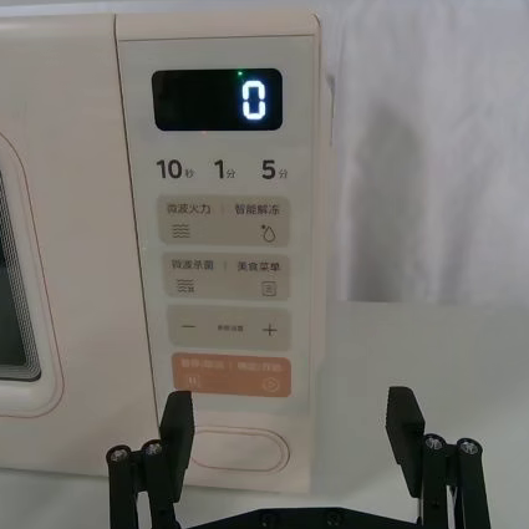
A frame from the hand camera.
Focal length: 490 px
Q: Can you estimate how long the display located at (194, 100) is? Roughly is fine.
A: 0.05 m.
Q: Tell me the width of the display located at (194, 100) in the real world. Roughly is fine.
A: 0.02 m.
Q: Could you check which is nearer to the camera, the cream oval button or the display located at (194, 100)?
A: The display.
